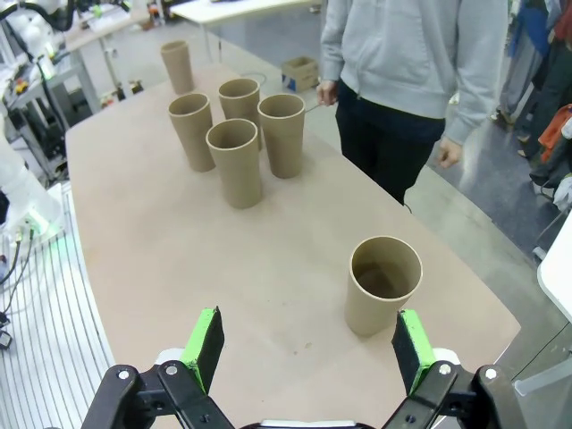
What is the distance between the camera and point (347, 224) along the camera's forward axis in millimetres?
599

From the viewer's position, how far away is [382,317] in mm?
387

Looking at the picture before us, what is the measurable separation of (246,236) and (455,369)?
20.68 inches

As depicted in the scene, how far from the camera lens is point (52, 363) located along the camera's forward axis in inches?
22.39

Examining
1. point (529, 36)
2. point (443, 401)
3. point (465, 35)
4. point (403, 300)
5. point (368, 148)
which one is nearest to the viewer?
point (443, 401)

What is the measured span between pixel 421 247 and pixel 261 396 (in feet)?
1.248

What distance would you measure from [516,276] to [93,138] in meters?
2.026

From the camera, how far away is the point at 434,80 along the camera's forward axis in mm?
638

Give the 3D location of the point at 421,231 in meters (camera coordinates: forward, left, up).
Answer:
(0.582, -0.260, -0.011)

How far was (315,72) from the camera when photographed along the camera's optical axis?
2508 millimetres

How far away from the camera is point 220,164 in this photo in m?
0.535

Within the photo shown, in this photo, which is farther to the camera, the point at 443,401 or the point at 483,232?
the point at 483,232

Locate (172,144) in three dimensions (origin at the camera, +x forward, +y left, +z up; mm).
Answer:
(777, 294, 209)

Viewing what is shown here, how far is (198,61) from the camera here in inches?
122.52

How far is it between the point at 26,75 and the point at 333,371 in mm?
2672

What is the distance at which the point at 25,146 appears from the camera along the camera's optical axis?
1776 millimetres

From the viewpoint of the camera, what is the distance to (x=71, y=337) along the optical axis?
0.611m

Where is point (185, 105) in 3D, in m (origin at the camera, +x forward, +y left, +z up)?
(0.633, 0.215, 0.255)

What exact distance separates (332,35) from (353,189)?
1.469 feet

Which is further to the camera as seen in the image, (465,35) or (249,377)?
(465,35)

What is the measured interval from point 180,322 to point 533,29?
8.992ft

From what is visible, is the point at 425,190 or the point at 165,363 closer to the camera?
the point at 165,363

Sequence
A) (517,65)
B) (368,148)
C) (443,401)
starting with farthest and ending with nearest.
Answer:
(517,65) → (368,148) → (443,401)
